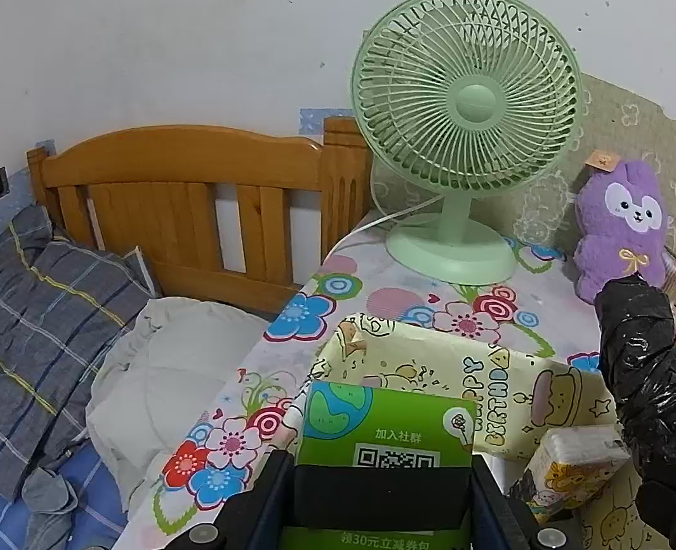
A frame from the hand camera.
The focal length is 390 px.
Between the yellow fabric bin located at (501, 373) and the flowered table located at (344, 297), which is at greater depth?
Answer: flowered table
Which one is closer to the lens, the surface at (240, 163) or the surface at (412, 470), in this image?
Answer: surface at (412, 470)
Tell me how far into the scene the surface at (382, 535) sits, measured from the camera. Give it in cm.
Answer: 8.2
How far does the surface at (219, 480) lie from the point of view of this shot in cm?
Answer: 22.4
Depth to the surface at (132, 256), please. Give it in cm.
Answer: 79.6
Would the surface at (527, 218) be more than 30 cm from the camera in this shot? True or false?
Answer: True.
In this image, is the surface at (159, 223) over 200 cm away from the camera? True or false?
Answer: False.
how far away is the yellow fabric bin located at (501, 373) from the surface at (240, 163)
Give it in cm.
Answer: 56.6
